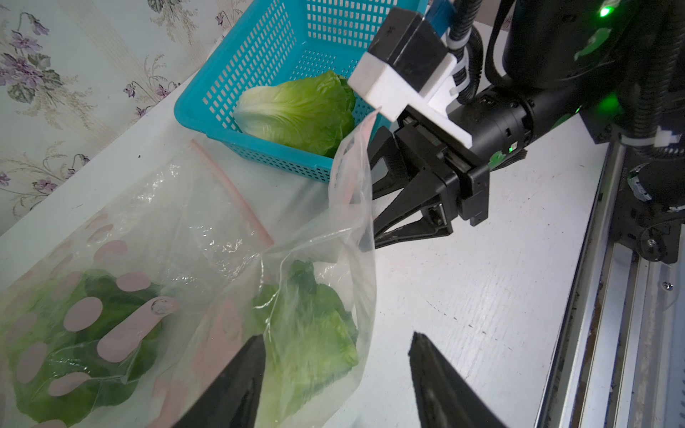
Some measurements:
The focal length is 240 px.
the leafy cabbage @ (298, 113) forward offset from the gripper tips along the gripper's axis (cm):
26.8
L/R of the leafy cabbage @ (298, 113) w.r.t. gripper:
left
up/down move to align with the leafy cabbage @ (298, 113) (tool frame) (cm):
5.3 up
